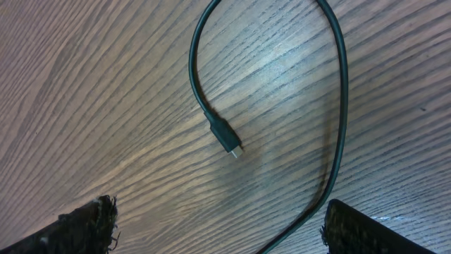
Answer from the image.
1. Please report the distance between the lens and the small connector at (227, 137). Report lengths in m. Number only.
0.170
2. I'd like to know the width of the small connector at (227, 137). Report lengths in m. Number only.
0.013
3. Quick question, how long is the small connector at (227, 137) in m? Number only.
0.038
